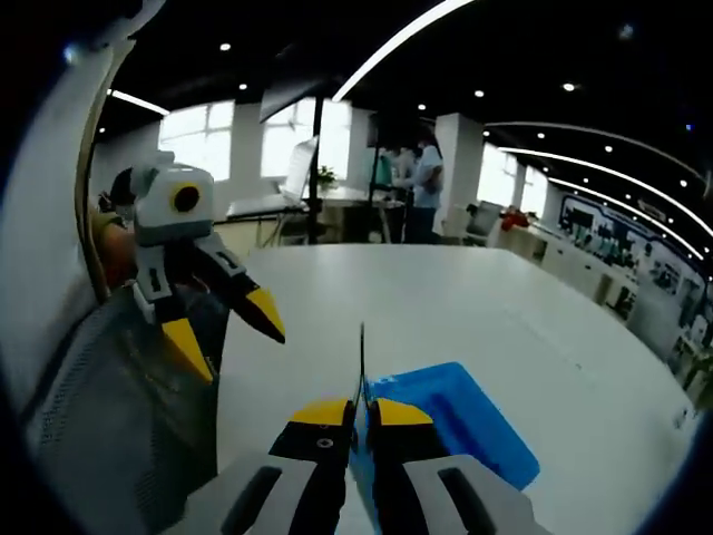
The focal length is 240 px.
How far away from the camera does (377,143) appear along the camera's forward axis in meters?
1.56

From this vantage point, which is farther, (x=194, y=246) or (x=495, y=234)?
(x=495, y=234)

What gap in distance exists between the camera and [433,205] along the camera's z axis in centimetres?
190.8

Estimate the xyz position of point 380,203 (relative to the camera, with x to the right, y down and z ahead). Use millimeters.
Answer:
(192, -734, 2043)

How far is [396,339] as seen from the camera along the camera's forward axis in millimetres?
358

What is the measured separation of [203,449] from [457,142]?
13.775 feet

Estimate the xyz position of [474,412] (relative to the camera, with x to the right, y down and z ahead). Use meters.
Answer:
(0.123, 0.138, 0.204)

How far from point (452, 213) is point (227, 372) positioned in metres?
3.21

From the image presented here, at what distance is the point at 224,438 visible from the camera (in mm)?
173

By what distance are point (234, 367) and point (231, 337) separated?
64 millimetres

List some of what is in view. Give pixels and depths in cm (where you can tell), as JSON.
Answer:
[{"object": "tweezers", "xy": [361, 362]}, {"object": "container", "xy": [461, 429], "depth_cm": 20.8}]

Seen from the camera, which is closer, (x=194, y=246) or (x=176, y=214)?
(x=176, y=214)

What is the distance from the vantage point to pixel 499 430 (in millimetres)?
167

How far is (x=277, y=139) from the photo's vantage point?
3.18 meters

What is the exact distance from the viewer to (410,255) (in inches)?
28.64

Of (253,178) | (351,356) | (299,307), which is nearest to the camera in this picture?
(351,356)

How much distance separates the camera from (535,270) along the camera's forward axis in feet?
2.57

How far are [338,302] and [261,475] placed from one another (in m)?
0.40
